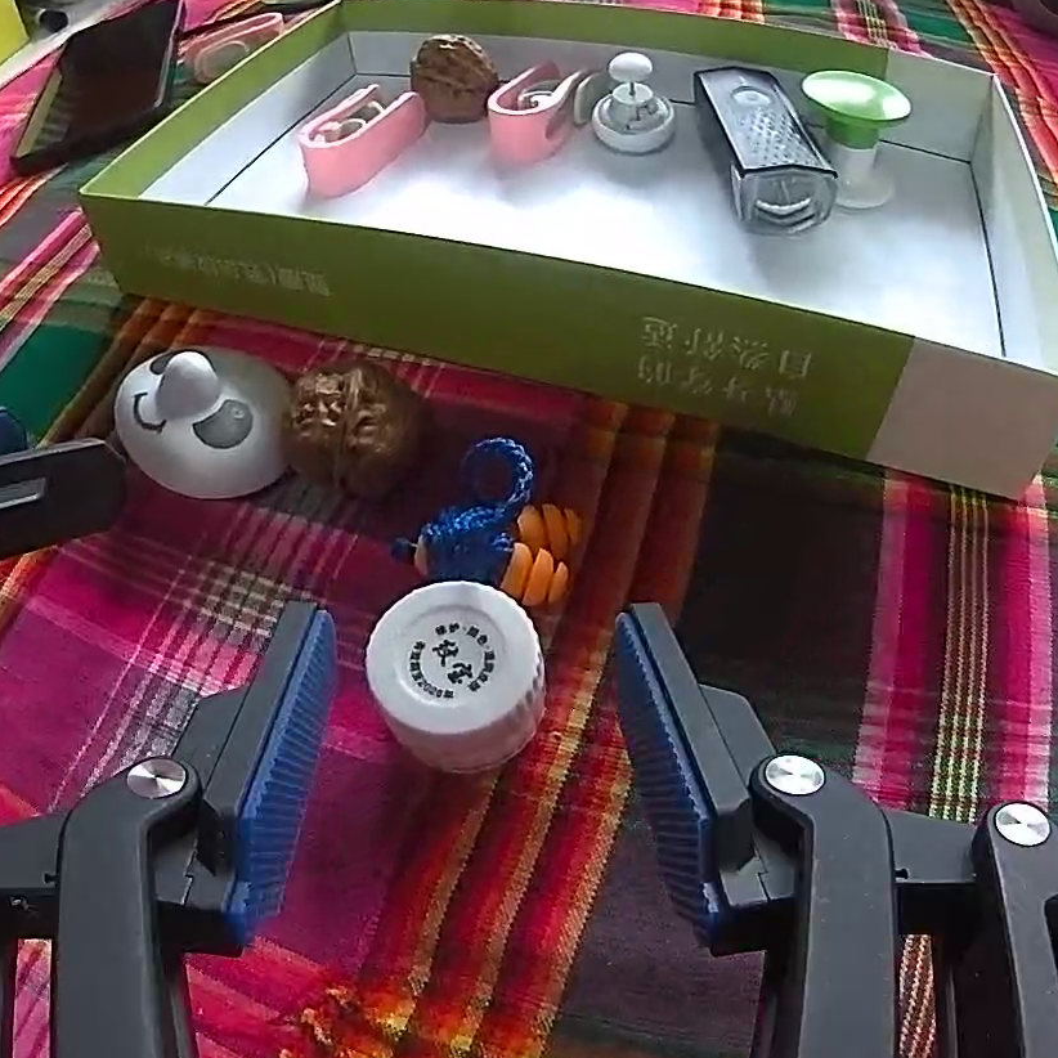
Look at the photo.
> Which thirds line would the smiley hook located at 204,417 have to cross the centre of the frame to reach: left or right?
right
> If this photo were rotated a quarter turn anticlockwise, which part would the walnut located at 361,424 end up in, top or bottom?
bottom
